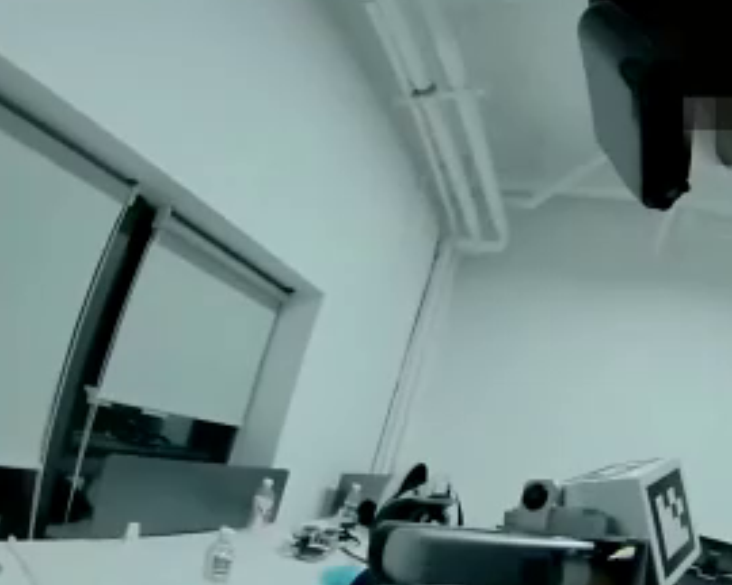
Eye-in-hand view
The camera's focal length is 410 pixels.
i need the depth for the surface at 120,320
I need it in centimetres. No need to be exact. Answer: 94 centimetres
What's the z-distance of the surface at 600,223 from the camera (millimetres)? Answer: 2409 millimetres
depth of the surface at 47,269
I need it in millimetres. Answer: 748 millimetres
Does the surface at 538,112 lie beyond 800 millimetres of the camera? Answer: yep
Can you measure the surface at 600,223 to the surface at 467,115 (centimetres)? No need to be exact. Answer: 125 centimetres
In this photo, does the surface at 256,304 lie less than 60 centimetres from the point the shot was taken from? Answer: nope
